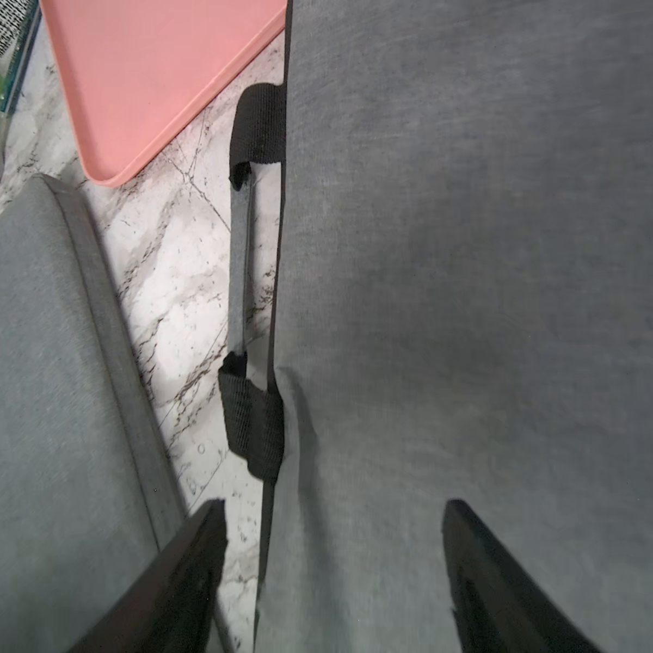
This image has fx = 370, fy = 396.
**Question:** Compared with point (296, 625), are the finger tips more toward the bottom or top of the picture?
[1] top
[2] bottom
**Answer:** 1

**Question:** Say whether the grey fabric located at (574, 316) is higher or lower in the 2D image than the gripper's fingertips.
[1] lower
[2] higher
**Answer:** 2

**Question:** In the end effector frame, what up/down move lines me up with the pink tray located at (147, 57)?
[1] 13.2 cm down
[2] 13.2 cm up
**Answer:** 2

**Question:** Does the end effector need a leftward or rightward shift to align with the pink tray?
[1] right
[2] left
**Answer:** 2

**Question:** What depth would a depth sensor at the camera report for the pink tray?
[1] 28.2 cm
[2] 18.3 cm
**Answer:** 1

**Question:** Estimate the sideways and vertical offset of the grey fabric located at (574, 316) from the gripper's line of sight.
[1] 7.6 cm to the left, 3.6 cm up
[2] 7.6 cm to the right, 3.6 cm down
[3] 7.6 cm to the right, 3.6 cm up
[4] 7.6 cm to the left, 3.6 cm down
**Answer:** 3

